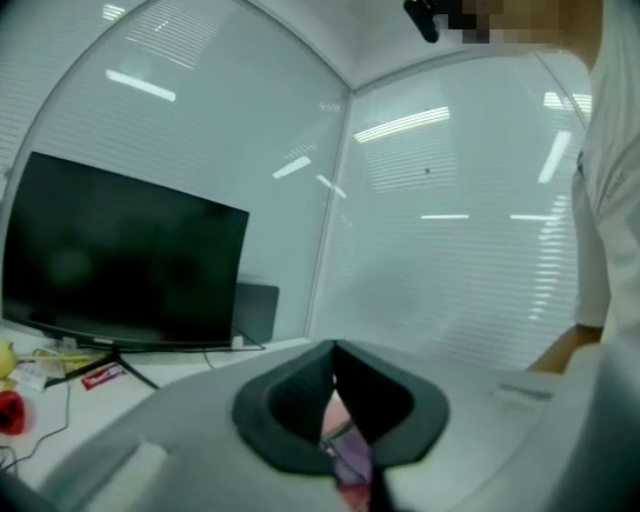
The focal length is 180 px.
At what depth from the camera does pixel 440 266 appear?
1.796ft

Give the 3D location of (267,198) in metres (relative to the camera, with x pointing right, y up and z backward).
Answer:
(-0.218, 0.239, -0.704)

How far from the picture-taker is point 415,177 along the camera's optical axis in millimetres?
650

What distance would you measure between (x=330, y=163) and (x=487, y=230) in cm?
82.7

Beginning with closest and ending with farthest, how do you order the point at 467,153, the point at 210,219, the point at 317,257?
1. the point at 210,219
2. the point at 467,153
3. the point at 317,257

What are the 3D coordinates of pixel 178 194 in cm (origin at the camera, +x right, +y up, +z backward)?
(-33.7, 14.4, -34.8)

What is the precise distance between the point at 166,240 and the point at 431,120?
1.082 meters

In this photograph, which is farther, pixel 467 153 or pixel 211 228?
pixel 467 153

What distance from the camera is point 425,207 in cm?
61.2

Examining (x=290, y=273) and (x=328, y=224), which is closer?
(x=290, y=273)

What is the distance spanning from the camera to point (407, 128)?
696 millimetres

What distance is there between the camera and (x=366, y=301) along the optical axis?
724 mm

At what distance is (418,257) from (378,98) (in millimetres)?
1006

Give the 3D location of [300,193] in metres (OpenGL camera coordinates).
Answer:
(-0.093, 0.298, -0.818)

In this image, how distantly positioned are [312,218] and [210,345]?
0.691m

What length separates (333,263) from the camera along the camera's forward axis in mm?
881

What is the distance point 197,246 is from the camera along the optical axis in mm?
384

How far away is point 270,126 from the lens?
662 millimetres

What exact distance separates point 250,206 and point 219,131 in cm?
31.0

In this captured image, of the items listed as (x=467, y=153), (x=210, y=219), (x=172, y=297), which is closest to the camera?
(x=172, y=297)

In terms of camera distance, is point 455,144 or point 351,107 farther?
point 351,107

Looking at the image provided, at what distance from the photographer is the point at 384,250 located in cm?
70.8

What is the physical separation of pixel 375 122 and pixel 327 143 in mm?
297
